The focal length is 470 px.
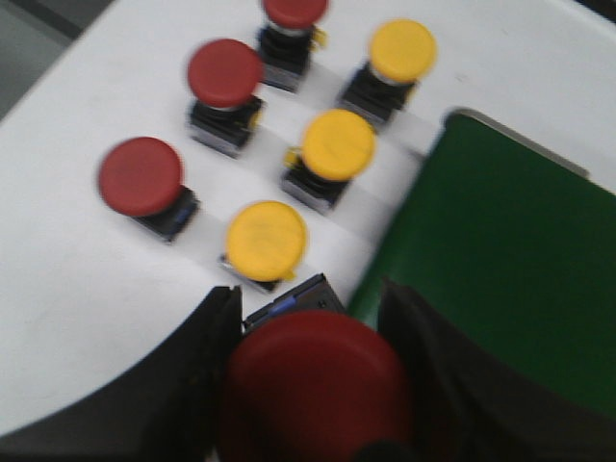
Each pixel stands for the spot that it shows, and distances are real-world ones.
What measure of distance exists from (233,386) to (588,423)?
65 mm

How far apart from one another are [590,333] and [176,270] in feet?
0.73

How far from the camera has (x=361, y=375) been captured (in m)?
0.10

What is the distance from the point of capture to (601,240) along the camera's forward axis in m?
0.24

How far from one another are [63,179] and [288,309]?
0.19 meters

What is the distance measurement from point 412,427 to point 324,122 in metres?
0.16

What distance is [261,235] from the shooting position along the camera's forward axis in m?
0.21

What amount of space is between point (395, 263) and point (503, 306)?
0.184 ft

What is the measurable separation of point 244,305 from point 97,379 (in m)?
0.09

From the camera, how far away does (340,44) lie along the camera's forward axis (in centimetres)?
33.6

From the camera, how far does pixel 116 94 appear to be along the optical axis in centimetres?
30.3

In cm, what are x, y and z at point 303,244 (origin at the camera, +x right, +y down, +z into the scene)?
(-0.2, 1.6, 21.9)

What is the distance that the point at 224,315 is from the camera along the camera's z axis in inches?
4.20

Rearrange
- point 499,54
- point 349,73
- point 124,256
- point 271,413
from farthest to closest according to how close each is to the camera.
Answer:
point 499,54, point 349,73, point 124,256, point 271,413

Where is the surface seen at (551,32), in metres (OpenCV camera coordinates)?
(0.186, -0.136, 0.365)

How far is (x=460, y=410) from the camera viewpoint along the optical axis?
0.07 m

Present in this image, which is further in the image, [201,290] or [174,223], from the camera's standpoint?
[201,290]

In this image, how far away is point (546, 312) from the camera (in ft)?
0.76

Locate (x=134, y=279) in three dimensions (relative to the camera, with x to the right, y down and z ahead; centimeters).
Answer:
(-10.1, 4.1, 27.5)

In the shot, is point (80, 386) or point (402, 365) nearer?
point (402, 365)

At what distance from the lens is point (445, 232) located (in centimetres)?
23.5

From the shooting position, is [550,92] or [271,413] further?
[550,92]

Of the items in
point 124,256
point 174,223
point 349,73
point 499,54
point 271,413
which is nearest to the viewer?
point 271,413
